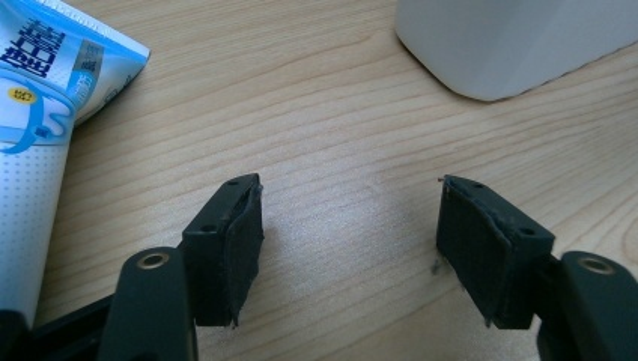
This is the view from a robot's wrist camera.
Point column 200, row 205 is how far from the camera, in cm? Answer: I'd say 11.4cm.
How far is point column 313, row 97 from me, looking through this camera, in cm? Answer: Its depth is about 14.0cm.
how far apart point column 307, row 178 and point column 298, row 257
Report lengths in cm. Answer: Straight line: 3.0cm.
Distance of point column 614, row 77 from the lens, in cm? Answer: 14.7cm.
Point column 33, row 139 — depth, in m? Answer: 0.085m or so.
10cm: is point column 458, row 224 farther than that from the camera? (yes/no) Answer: No.
